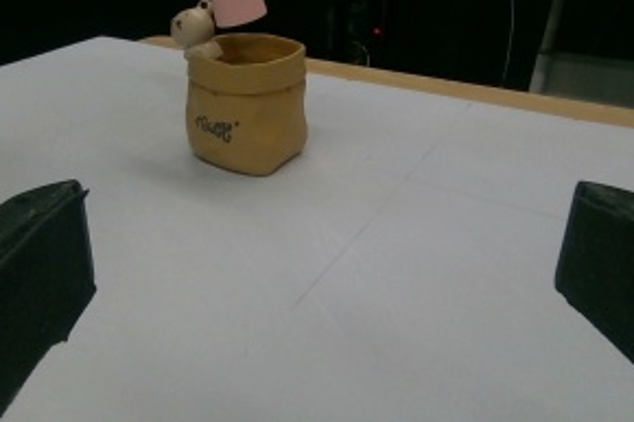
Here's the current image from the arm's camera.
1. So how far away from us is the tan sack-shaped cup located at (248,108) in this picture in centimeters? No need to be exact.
29 cm
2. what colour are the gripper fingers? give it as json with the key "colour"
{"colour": "black"}
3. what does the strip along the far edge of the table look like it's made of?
wood, by the look of it
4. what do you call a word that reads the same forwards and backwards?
a palindrome
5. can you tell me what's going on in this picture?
a tan sack-shaped pot with a little figure on its rim sits on a white tabletop, with two dark gripper fingers at the sides of the view.
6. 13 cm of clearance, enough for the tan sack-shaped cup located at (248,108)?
yes
